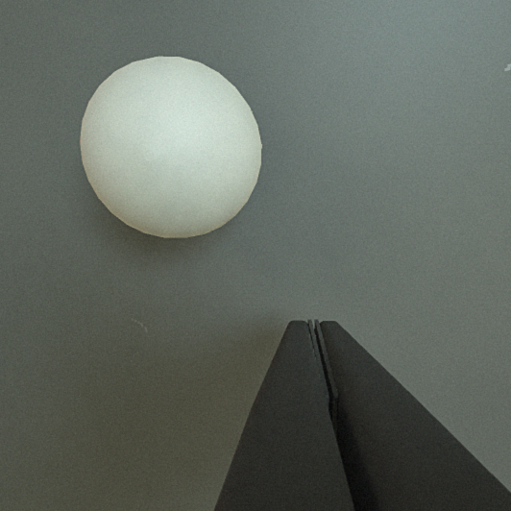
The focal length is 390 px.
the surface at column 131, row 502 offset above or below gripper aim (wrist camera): down: 79 mm
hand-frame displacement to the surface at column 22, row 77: left: 77 mm / up: 66 mm / forward: 22 mm
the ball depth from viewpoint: 71 mm
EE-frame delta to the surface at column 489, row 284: right: 57 mm / up: 7 mm / forward: 24 mm
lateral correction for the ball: left
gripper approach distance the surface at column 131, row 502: 27 mm
